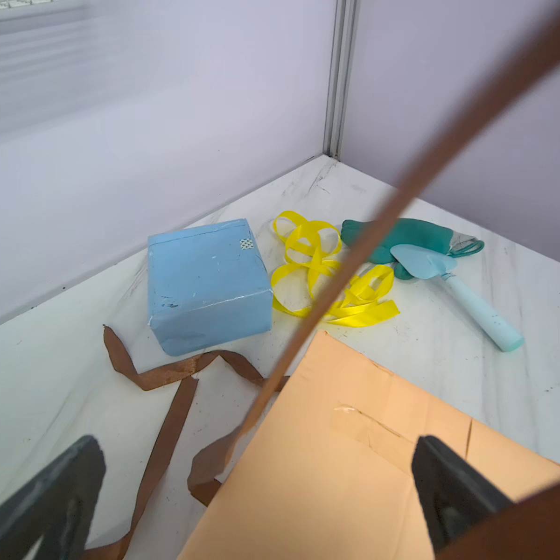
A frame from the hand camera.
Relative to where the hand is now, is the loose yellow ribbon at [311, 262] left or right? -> right
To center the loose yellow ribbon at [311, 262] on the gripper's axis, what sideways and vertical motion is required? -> right 0.072 m / down 0.108 m
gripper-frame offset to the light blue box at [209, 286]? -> left 0.060 m / down 0.080 m / forward 0.247 m
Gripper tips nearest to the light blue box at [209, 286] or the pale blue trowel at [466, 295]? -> the light blue box
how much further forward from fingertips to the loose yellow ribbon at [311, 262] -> 0.368 m
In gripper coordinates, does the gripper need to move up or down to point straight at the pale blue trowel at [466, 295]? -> down
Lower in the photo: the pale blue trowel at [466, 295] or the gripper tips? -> the gripper tips
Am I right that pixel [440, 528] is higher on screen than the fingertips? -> no
